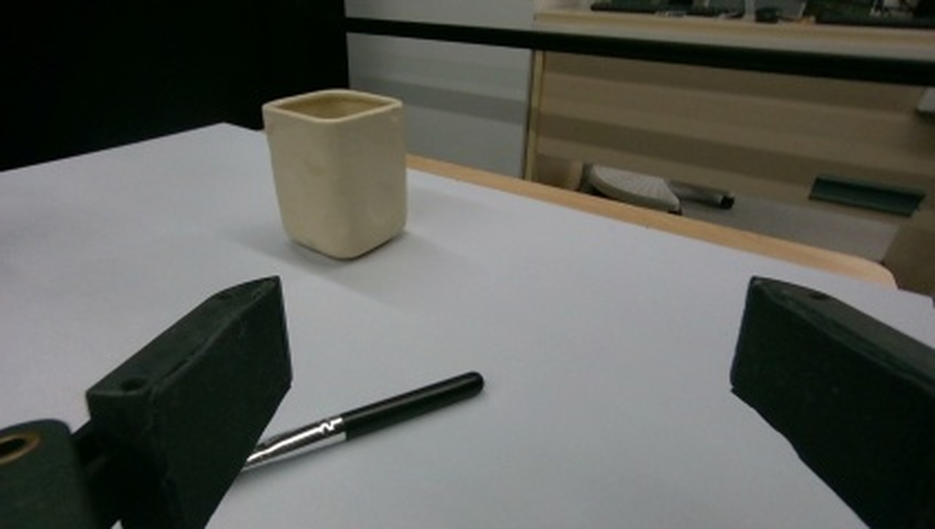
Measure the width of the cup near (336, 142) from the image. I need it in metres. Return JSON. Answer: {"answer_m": 0.095}
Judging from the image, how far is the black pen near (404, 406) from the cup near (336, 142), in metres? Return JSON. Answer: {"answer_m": 0.176}
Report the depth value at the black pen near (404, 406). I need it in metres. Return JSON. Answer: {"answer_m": 0.229}
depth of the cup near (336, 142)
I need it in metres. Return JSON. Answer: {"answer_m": 0.309}
